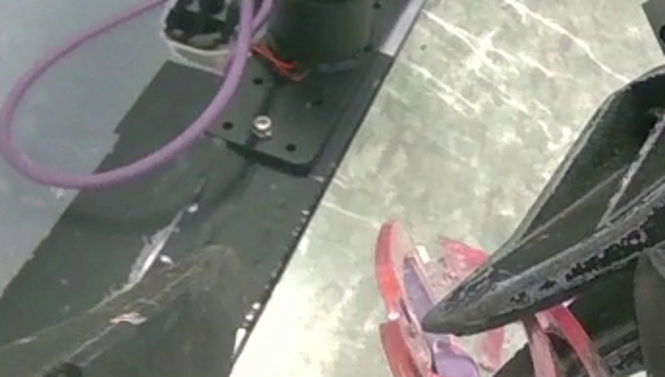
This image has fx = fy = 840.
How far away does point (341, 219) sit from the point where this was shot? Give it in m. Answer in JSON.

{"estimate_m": 0.485}

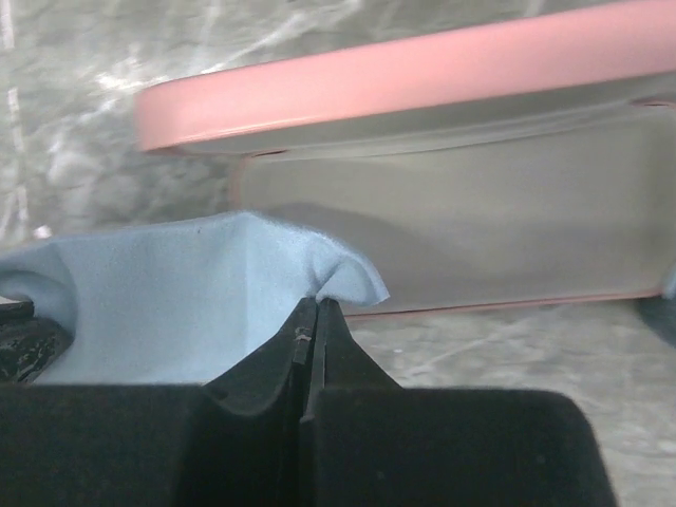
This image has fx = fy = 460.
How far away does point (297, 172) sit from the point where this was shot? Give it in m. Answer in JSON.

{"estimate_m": 0.185}

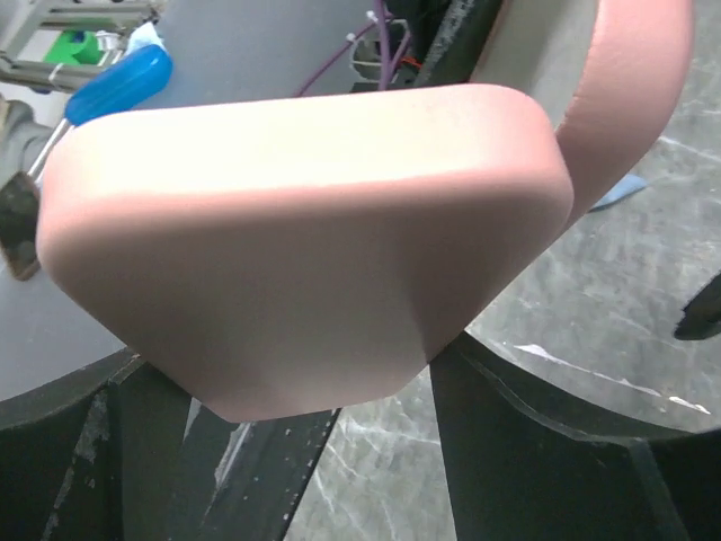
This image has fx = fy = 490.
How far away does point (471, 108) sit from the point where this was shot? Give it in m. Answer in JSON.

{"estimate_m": 0.057}

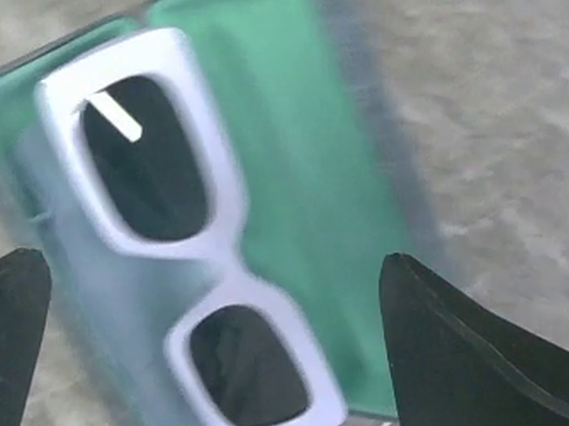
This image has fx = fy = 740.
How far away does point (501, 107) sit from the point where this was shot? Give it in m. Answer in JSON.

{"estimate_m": 0.274}

